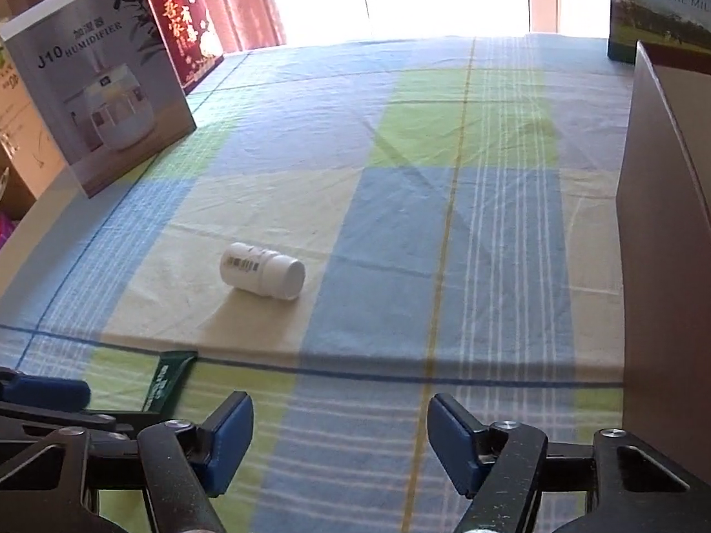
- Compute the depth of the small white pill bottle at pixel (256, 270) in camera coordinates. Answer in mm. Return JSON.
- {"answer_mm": 272}
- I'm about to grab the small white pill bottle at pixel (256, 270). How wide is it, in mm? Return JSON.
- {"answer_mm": 26}
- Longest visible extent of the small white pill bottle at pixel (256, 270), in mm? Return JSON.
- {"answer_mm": 52}
